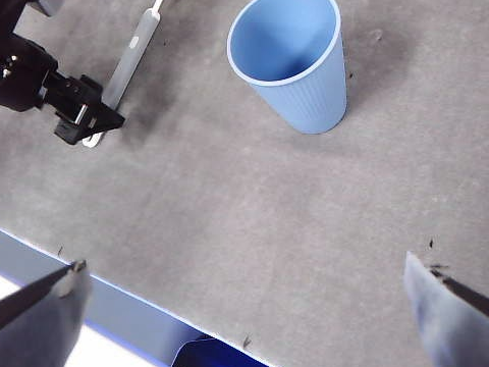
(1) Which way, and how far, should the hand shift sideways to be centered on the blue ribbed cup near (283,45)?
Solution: Around 2.6 centimetres to the right.
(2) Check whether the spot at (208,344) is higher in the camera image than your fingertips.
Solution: No.
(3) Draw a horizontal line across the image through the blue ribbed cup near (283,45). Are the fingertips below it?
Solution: Yes.
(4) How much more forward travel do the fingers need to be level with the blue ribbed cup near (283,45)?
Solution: Approximately 28.0 centimetres.
